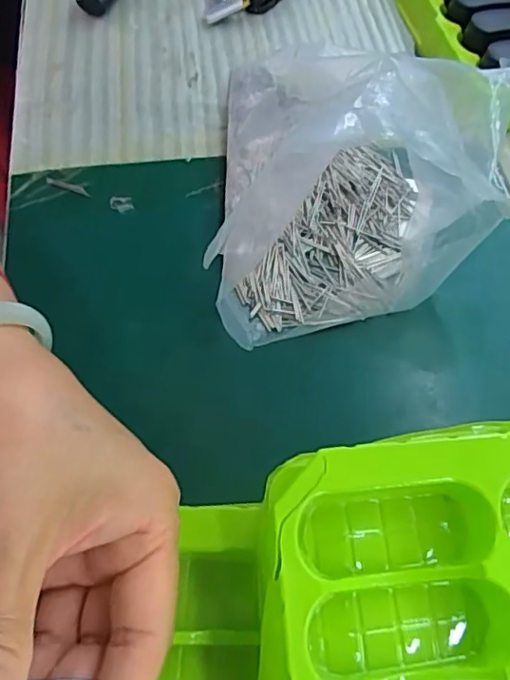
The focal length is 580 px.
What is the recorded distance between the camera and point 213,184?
34.7 cm

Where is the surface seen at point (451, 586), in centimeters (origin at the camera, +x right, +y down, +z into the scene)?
(7.5, 9.2, 23.1)

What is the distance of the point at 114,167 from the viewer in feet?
1.146

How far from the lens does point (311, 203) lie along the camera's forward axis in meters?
0.330

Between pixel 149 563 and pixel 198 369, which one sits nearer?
pixel 149 563

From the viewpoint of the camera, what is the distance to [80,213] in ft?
1.123

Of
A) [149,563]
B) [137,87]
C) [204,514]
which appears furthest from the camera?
[137,87]

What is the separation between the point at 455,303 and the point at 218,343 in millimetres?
125

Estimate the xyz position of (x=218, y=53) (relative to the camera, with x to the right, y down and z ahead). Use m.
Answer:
(-0.026, -0.201, 0.386)

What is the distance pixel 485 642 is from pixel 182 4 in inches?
17.12

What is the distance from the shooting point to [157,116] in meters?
0.366

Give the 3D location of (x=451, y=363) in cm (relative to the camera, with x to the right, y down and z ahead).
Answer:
(10.3, 1.1, 30.2)

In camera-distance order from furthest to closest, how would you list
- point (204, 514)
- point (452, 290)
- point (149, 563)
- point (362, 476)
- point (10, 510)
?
1. point (452, 290)
2. point (204, 514)
3. point (362, 476)
4. point (149, 563)
5. point (10, 510)

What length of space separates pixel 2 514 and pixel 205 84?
0.302 metres

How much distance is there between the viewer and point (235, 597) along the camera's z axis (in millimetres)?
254

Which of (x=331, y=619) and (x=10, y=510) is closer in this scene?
(x=10, y=510)

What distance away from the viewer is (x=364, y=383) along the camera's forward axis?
302 millimetres

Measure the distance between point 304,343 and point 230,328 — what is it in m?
0.039

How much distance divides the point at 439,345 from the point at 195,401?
12.9 cm

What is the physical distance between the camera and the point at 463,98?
0.326 m

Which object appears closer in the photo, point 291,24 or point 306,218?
point 306,218

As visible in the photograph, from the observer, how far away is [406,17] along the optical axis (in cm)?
40.0

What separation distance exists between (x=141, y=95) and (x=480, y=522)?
0.316m
